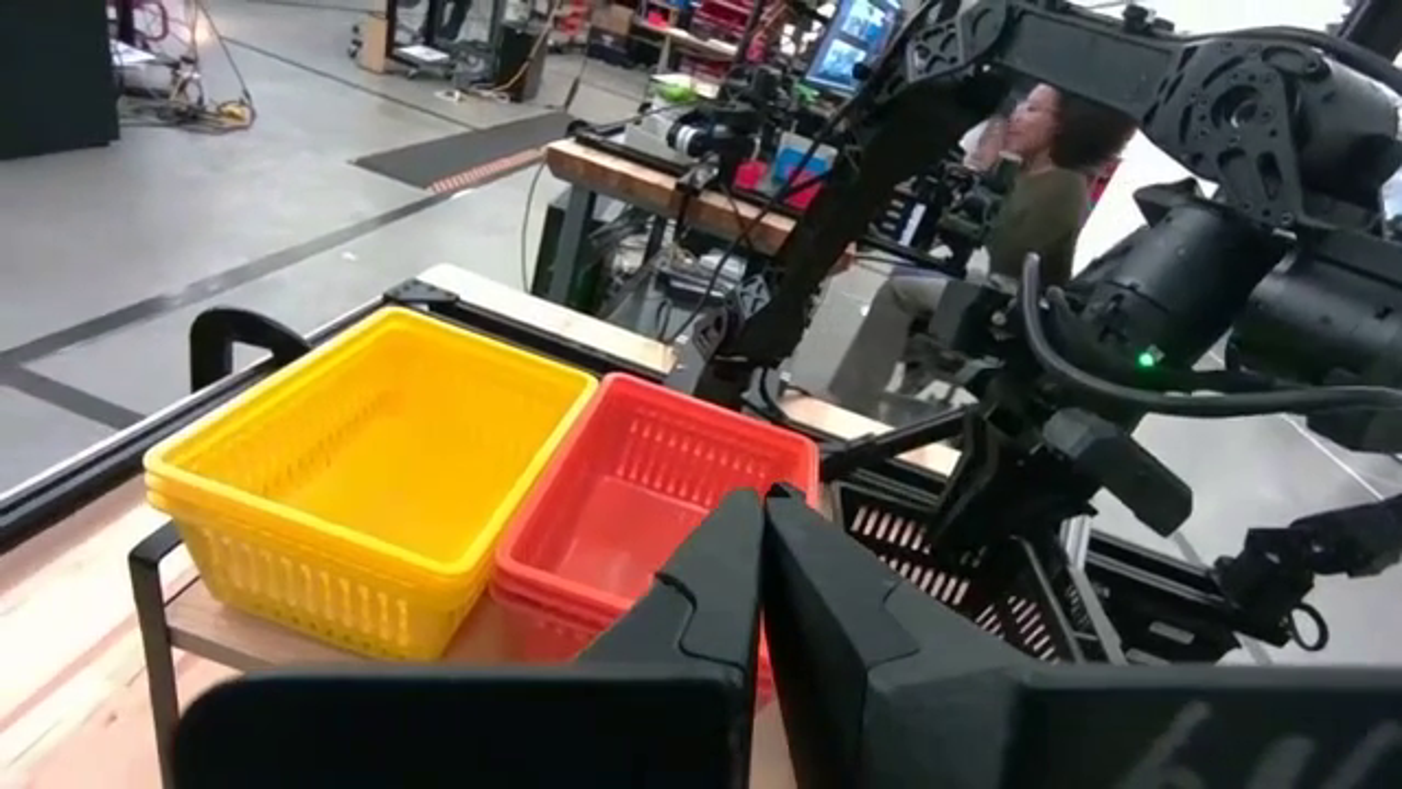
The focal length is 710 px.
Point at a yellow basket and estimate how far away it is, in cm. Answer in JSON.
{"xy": [342, 485], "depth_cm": 31.5}
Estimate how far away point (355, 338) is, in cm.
32.5
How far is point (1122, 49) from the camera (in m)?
0.422
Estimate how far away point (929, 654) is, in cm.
6.0
